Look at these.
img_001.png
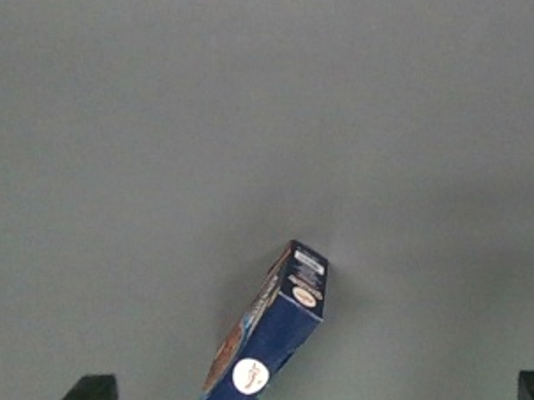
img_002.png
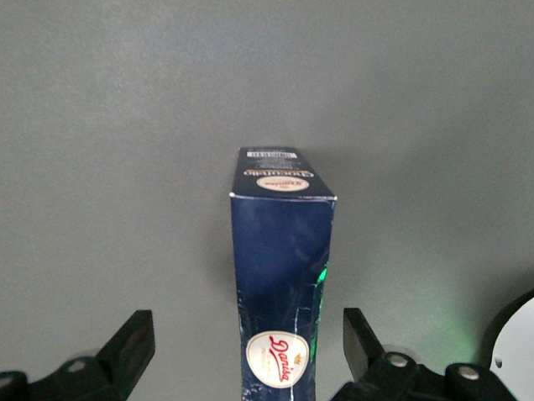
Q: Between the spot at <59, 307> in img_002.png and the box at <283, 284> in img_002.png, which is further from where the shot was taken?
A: spot at <59, 307> in img_002.png
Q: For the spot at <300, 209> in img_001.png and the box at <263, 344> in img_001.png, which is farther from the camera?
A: spot at <300, 209> in img_001.png
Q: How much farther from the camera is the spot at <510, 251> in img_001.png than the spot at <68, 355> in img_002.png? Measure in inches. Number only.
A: 14.4
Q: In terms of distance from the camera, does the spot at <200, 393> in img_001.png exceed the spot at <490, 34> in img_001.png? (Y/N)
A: Y
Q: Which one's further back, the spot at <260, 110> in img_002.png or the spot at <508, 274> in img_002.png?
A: spot at <508, 274> in img_002.png
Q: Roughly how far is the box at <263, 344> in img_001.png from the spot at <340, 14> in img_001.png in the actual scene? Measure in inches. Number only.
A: 11.7
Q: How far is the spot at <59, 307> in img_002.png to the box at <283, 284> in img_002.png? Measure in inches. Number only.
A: 9.7
